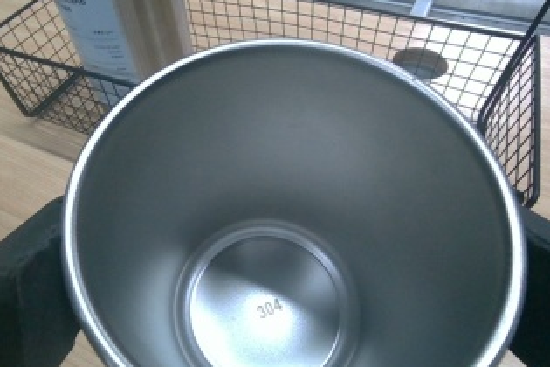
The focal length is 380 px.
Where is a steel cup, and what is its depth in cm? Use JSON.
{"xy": [294, 226], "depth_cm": 11.4}
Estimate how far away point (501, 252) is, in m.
0.066
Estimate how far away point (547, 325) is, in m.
0.066
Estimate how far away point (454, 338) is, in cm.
6.8
